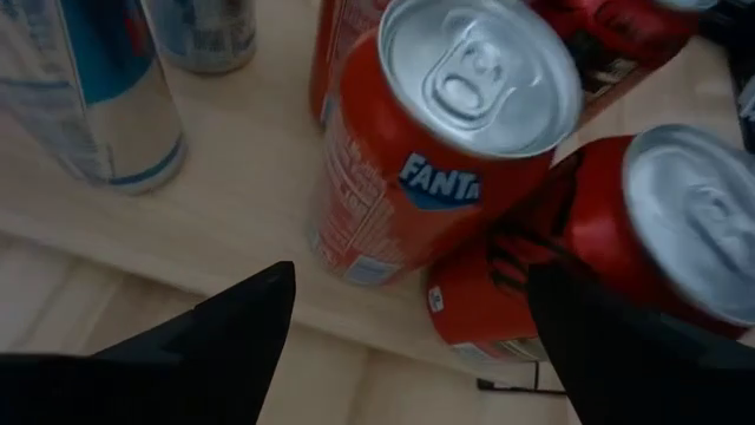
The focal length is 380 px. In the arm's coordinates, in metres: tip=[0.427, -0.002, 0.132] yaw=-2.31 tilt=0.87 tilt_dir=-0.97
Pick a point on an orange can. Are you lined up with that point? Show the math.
Orange can: at (442, 154)
Where the gripper would land if lowered vertically: (355, 337)
Offset right in the image ≈ -0.005 m (as if seen from straight overhead; perspective puts the point's pixel right of the landing spot)
Offset up in the image ≈ 0.020 m
Image right, in the arm's axes = (cos(yaw), sin(yaw)) = (cos(-2.31), sin(-2.31)) = (-0.674, -0.739)
Image up, in the arm's axes = (-sin(yaw), cos(yaw)) = (0.739, -0.674)
Move = offset right × image right + offset up × image up = -0.005 × (-0.674, -0.739) + 0.020 × (0.739, -0.674) = (0.018, -0.010) m
Target = tip + move = (0.427, -0.002) + (0.018, -0.010) = (0.445, -0.012) m
Distance to move = √(0.018² + (-0.010)²) = 0.021 m
Lined up (within 0.02 m)? 0.021 ≥ 0.02, so no
